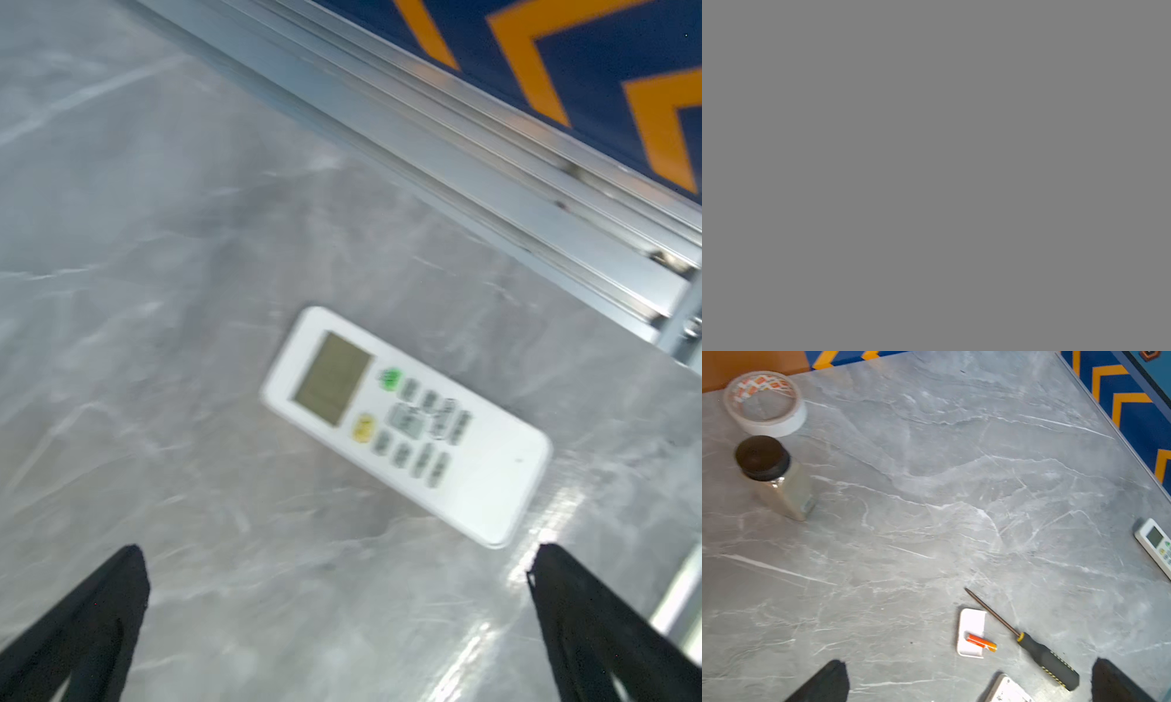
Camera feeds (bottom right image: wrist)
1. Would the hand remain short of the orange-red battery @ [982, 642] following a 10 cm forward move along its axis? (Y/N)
Y.
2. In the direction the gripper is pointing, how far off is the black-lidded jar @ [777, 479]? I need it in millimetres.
195 mm forward.
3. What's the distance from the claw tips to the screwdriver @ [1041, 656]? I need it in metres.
It's 0.290 m.
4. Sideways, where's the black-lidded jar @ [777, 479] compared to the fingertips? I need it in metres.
Looks like 0.194 m left.
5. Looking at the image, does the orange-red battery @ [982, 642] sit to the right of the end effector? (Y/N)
Y.
